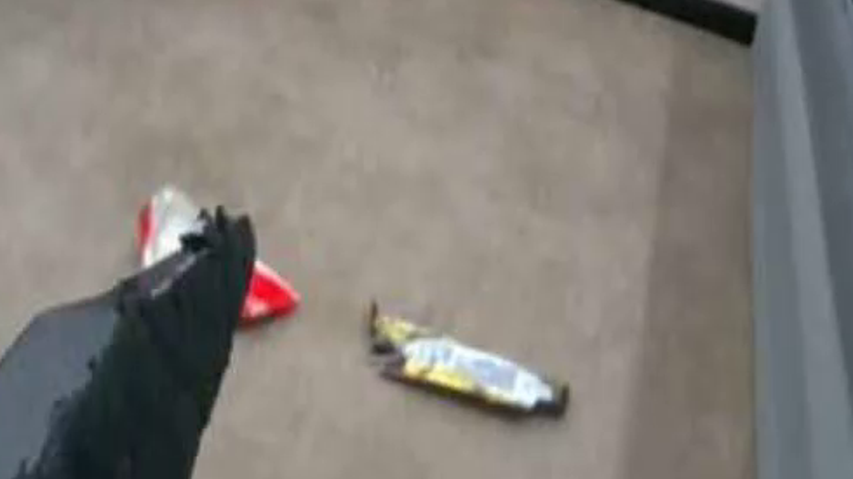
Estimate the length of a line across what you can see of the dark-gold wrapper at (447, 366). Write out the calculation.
Physical size ≈ 19.0 cm
Opposite edges: (371, 337), (562, 412)
Apparent size = √((562 - 371)² + (412 - 337)²) = 205 px
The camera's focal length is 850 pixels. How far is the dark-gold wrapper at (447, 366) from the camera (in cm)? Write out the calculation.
Depth = focal length · physical size / apparent size = 850 · 19.0 / 205 = 78.8 cm
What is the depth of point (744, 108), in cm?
138.7
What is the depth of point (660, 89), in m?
1.367
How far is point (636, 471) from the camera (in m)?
0.788
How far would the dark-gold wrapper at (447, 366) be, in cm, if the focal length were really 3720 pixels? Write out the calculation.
Depth = focal length · physical size / apparent size = 3720 · 19.0 / 205 = 344.8 cm
